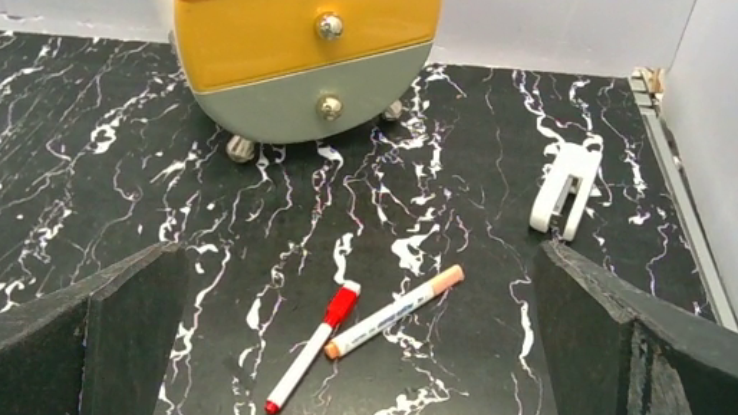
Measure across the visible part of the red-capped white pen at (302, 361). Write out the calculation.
Physical span ≈ 11.0 cm
Edge pixels: (267, 414), (355, 283)
Span in the image = sqrt((355 - 267)^2 + (414 - 283)^2) = 158 px
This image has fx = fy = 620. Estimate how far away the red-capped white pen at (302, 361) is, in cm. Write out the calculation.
Depth = focal length * physical span / span in the image = 620 * 11.0 / 158 = 43.2 cm
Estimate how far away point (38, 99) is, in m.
0.631
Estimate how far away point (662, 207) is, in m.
0.555
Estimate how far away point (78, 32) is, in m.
0.731
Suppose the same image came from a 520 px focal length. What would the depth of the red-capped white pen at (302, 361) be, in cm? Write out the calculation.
Depth = focal length * physical span / span in the image = 520 * 11.0 / 158 = 36.2 cm
